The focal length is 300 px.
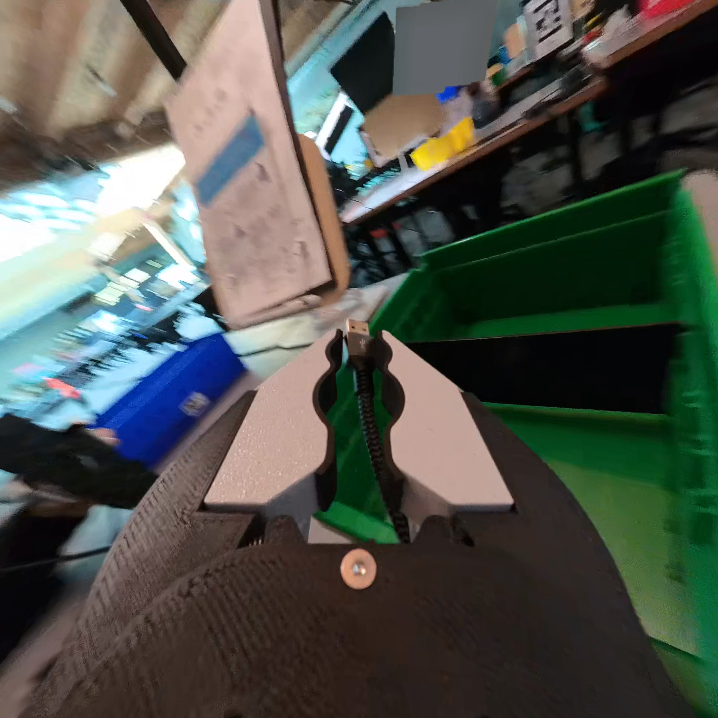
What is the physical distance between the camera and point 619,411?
0.208 metres

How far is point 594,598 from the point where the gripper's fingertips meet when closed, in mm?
123

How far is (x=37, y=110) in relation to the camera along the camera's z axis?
12.237ft

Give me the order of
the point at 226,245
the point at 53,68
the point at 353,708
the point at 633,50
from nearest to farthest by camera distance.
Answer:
the point at 353,708 < the point at 226,245 < the point at 633,50 < the point at 53,68

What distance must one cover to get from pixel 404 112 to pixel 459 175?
14.77 inches

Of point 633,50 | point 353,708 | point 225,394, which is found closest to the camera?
point 353,708

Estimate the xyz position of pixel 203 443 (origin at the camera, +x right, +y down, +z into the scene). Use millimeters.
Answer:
(-39, 21, 76)

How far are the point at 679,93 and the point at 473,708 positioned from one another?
2332 mm

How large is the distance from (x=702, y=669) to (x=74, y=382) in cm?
664.0

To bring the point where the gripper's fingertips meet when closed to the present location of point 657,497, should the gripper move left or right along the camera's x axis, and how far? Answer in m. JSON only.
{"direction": "right", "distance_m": 0.168}

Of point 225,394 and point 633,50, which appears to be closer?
point 225,394

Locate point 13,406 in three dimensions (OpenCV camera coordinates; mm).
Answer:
(-4987, 682, 4345)

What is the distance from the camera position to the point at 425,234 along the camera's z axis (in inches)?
120.04

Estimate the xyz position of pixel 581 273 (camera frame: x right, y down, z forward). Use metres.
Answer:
(0.209, -0.080, 0.282)

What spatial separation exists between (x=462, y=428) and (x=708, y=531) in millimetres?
117

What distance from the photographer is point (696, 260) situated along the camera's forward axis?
6.07 inches

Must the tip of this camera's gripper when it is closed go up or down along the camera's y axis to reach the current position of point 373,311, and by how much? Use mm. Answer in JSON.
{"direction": "up", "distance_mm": 74}

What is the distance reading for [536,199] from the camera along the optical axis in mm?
2279

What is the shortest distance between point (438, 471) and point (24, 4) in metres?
5.132

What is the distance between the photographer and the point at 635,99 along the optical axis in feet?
4.091

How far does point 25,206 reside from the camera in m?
4.445

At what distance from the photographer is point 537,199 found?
7.442 feet

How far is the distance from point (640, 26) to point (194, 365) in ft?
6.131

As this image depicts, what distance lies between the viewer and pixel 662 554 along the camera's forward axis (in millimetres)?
153

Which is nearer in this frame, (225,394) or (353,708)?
(353,708)

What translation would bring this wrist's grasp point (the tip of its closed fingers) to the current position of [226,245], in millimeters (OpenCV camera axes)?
(-246, -195, 404)
